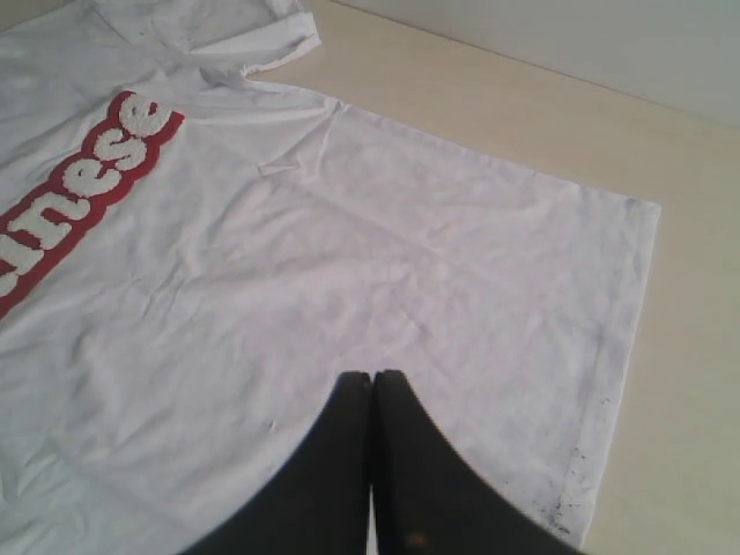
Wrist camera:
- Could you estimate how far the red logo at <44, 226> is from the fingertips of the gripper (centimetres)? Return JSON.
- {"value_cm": 41.1}
